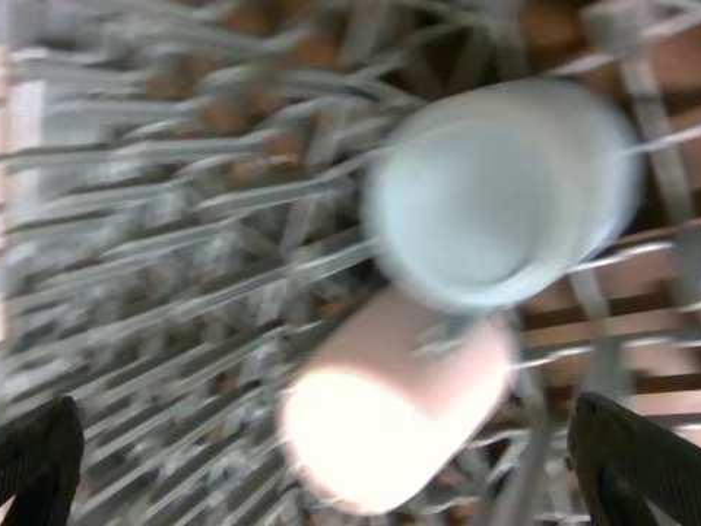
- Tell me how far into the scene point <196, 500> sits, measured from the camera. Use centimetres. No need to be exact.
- 39 cm.
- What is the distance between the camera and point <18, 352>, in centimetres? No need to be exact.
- 40 cm.
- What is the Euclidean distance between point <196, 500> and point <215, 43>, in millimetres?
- 352 mm.
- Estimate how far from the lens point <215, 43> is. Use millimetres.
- 255 mm.
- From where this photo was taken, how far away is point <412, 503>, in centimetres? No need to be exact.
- 27 cm.
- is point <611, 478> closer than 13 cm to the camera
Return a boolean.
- True
